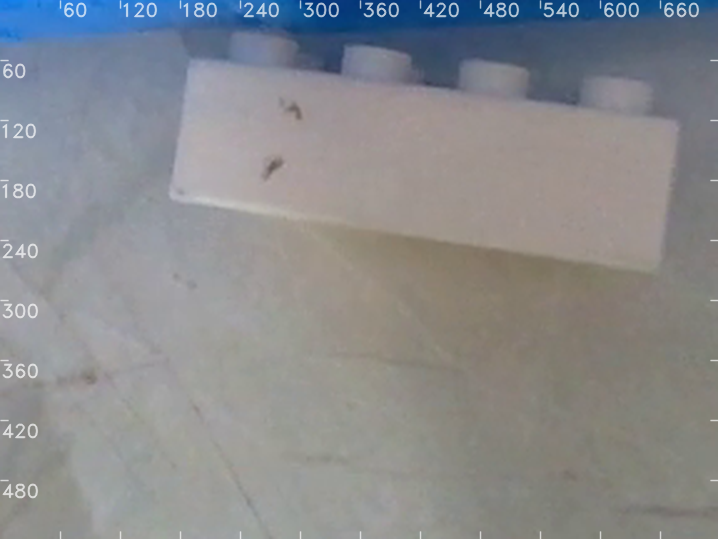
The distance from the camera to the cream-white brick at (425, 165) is 5.0 in.
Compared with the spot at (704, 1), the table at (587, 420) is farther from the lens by 1.2 in.
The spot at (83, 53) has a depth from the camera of 6.5 in.
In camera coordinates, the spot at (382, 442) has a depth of 6.3 in.
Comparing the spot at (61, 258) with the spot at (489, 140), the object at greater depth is the spot at (61, 258).
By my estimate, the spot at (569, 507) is 6.1 in from the camera.
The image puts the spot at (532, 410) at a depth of 6.1 in.
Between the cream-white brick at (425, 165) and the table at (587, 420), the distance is 2.1 in.
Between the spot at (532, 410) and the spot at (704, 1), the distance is 2.6 in.
